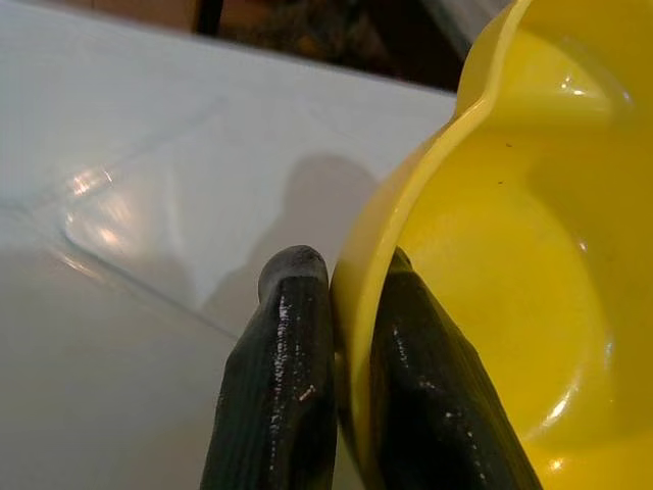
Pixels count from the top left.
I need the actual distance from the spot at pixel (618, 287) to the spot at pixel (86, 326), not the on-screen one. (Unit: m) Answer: 0.167 metres.
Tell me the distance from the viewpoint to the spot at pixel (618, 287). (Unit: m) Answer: 0.143 metres.
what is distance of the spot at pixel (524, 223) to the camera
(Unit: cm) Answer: 13.6 centimetres.
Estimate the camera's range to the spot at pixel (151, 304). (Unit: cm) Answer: 11.4 centimetres.
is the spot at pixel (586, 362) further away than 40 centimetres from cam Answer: No.
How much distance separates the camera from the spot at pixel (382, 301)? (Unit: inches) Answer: 2.7 inches.
